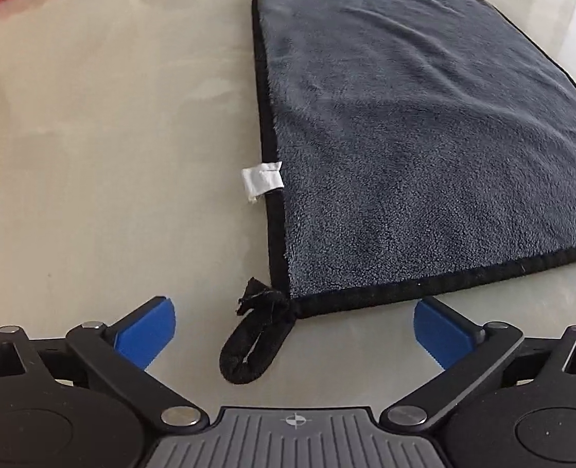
In this photo, does the white label lie less than 32 cm from the point the shot was taken from? yes
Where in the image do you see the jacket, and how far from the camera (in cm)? The camera can't see the jacket from here.
From this vantage point, how far off is point (15, 292)? [cm] Roughly is fine. Tell me briefly. I'd say 16 cm.
